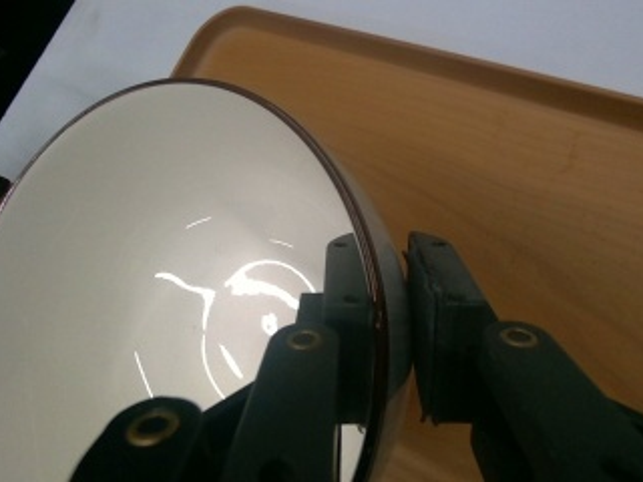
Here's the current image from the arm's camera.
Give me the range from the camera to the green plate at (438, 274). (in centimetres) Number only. Not found.
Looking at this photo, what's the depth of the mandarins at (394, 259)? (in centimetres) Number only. Can't see any mandarins.
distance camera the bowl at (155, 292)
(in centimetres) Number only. 17.2
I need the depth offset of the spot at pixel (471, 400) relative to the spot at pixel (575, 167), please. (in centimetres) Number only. -10.8
